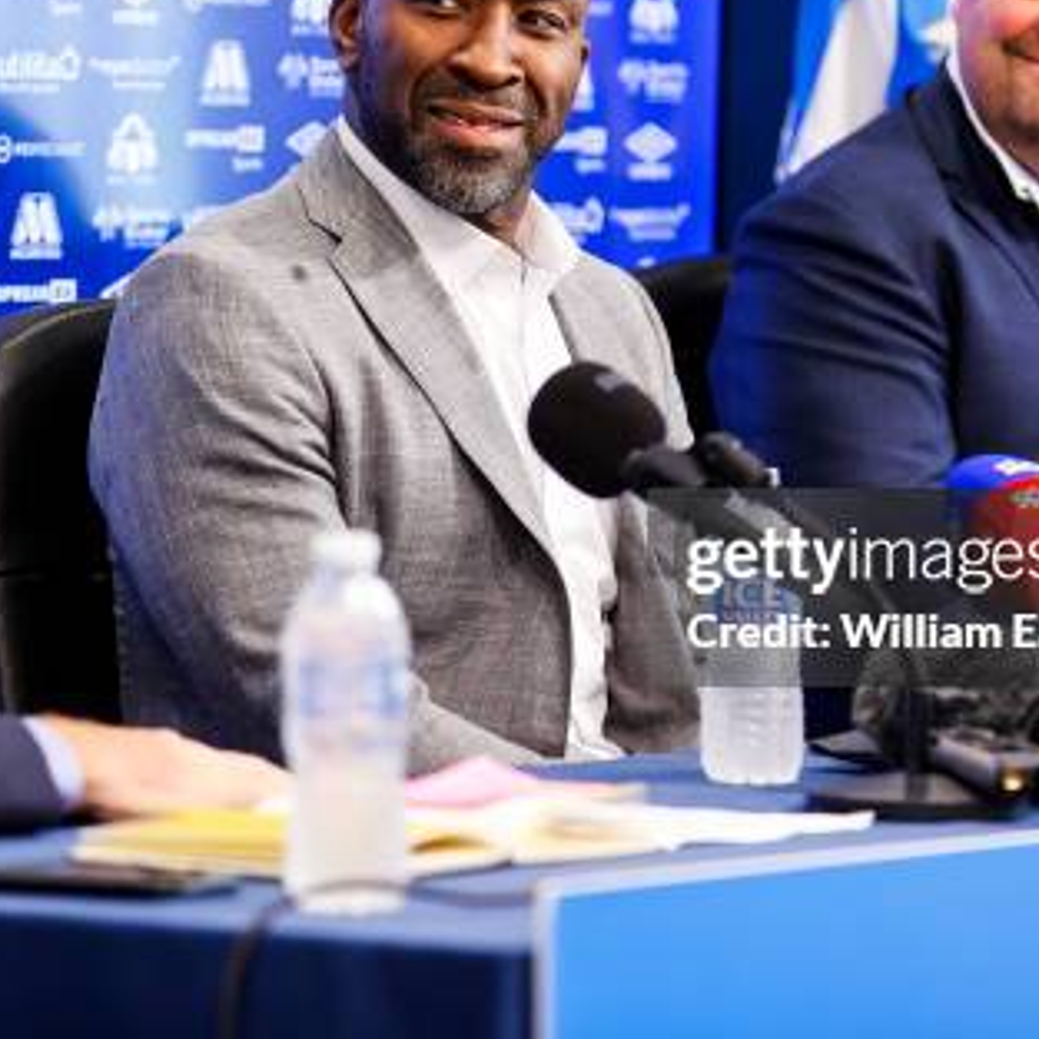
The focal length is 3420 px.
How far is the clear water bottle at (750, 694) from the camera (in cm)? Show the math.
Edges: (748, 577), (754, 787)
Actual size ≈ 18.5 cm
Apparent size = sqrt((754 - 748)^2 + (787 - 577)^2) = 210 px
Depth = focal length * actual size / apparent size = 3420 * 18.5 / 210 = 301.3 cm
